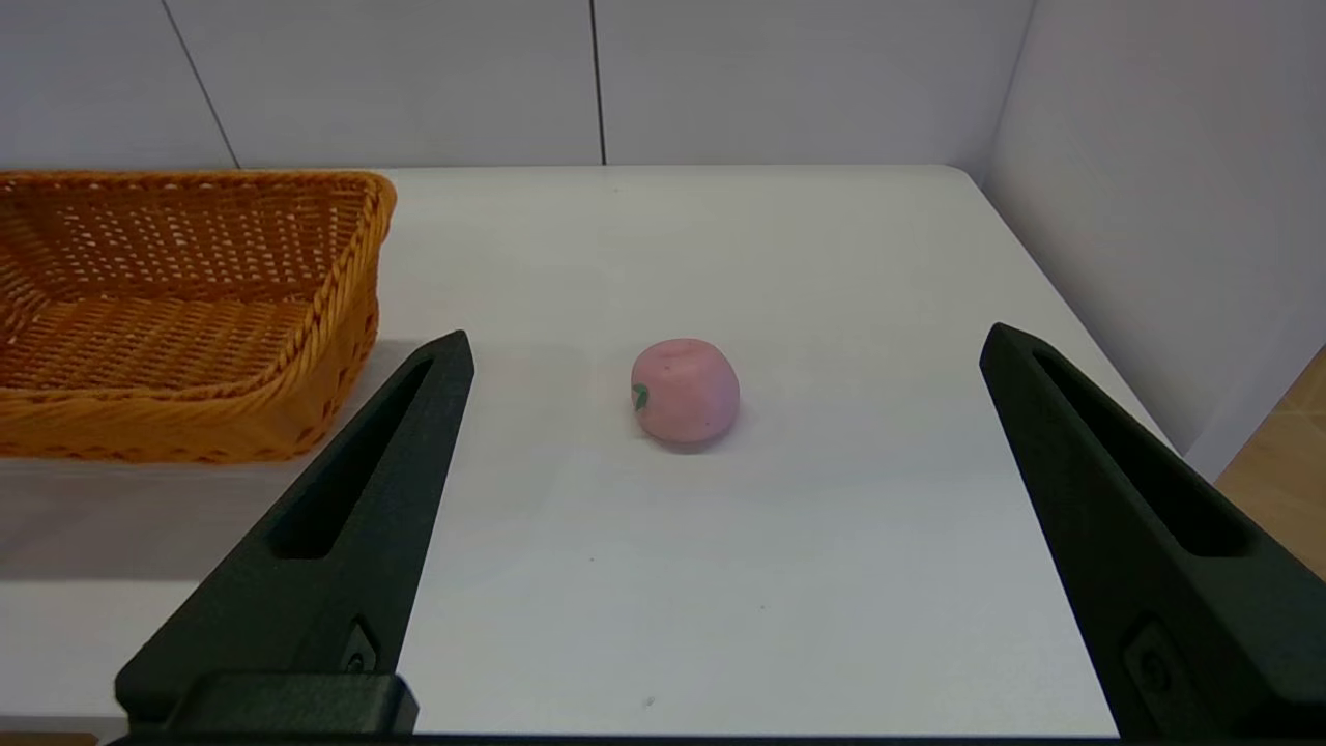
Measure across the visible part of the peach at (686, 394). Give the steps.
Physical span ≈ 6.2 cm
Endpoints: (632, 394), (740, 394)
Span in pixels = 740 − 632 = 108 px
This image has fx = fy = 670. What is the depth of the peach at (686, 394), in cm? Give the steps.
Depth = focal length × physical span ÷ span in pixels = 670 × 6.2 ÷ 108 = 38.5 cm
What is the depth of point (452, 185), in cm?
71.7
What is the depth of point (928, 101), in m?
0.66
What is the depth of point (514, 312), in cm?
52.3
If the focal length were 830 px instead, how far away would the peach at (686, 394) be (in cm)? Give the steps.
Depth = focal length × physical span ÷ span in pixels = 830 × 6.2 ÷ 108 = 47.6 cm
